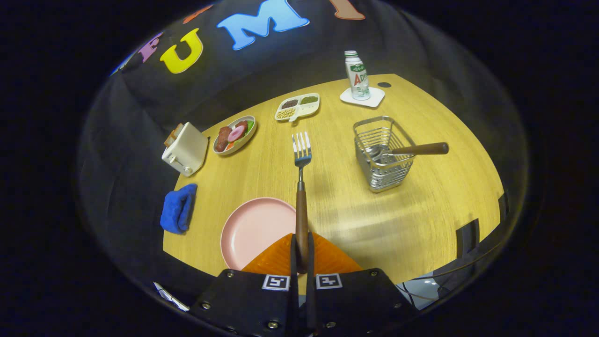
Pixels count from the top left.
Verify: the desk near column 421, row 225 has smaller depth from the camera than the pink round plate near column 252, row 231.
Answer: yes
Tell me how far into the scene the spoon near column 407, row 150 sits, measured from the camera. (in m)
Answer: Estimated at 0.152 meters.
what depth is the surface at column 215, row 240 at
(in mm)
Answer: 296 millimeters, roughly.
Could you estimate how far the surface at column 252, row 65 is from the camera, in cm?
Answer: I'd estimate 47.9 centimeters.
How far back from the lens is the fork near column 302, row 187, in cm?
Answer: Depth: 17.6 centimeters.
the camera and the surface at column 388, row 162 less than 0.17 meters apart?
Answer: no
